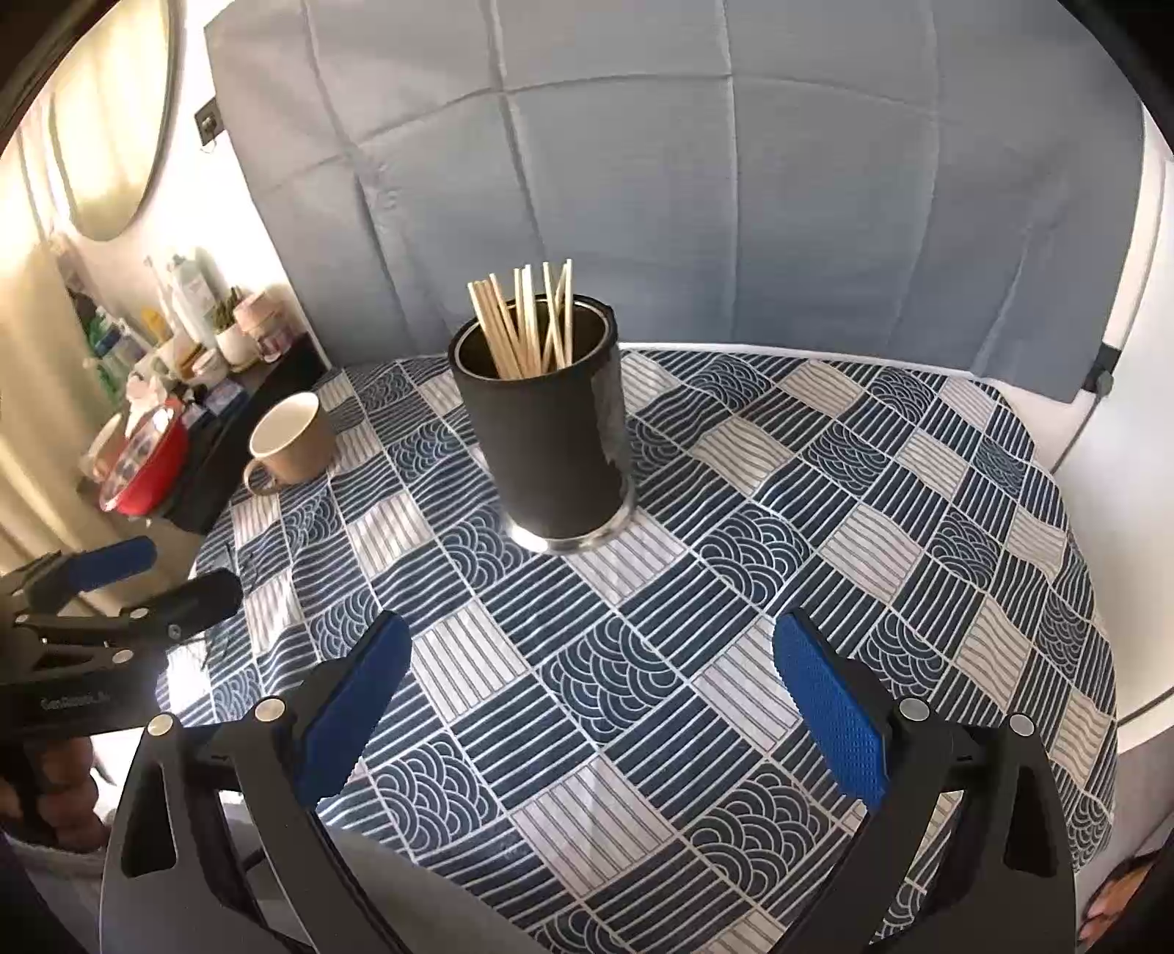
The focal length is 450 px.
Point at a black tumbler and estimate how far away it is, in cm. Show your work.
Pixel: (552, 435)
Opposite edges: (481, 446), (623, 411)
Size in pixels = sqrt((623 - 481)**2 + (446 - 411)**2) = 146 px
Real size ~ 9.4 cm
Depth = focal length * real size / size in pixels = 450 * 9.4 / 146 = 29.0 cm
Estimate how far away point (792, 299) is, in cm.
41.6
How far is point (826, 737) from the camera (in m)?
0.07
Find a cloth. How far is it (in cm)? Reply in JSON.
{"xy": [593, 737], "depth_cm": 25.7}
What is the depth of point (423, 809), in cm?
23.0
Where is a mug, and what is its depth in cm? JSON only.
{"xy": [291, 442], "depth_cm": 38.8}
